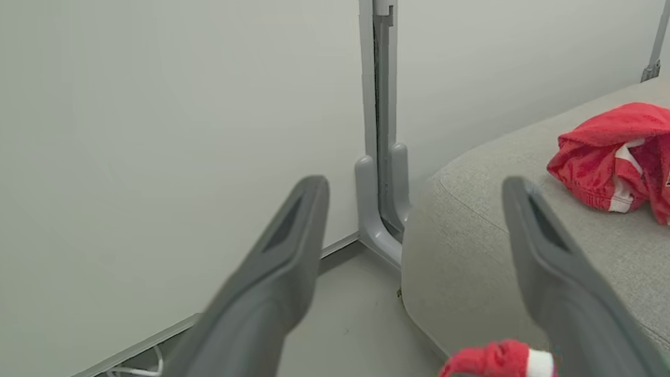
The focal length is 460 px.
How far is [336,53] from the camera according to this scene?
698mm

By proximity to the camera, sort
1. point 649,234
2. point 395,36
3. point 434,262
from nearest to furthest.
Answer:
point 649,234 → point 434,262 → point 395,36

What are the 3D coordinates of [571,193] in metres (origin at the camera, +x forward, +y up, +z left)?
(0.465, -0.007, -0.261)

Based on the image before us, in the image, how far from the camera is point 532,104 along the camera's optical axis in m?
1.026

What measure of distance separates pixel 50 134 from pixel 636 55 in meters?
1.413

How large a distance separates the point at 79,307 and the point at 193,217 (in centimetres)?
17.6

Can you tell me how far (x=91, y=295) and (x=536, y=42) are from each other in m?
0.927

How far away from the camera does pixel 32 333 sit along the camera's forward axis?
0.649 metres

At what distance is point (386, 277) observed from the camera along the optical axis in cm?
89.2

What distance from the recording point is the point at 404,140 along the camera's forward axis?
2.806 feet

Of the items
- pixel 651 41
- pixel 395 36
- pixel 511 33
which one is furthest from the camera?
pixel 651 41

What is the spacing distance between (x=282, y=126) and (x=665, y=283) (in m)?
0.538

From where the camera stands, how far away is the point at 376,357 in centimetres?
74.7

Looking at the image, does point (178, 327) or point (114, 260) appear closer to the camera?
point (114, 260)

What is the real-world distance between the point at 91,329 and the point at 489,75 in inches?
31.48

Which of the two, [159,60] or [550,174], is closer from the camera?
[550,174]

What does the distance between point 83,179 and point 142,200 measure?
74 millimetres

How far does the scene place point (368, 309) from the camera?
83.2cm

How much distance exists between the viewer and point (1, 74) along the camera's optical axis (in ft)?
1.678

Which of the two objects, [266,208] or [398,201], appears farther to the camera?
[398,201]

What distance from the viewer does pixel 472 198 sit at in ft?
1.705

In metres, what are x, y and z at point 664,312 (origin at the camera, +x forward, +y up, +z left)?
(0.337, -0.106, -0.274)

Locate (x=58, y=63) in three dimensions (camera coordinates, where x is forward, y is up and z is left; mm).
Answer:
(531, 134, 289)
